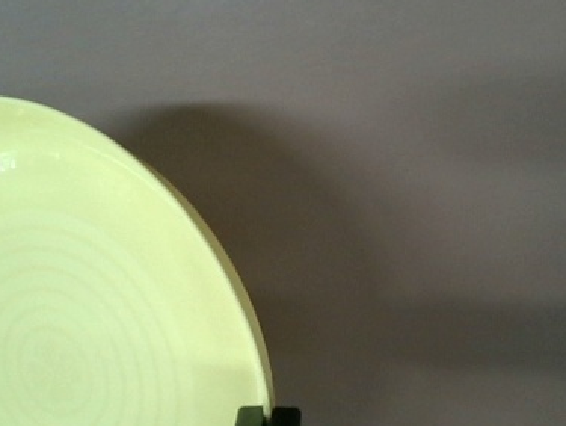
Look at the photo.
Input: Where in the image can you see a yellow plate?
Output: (36, 336)
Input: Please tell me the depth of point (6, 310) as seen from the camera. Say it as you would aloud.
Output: twenty centimetres
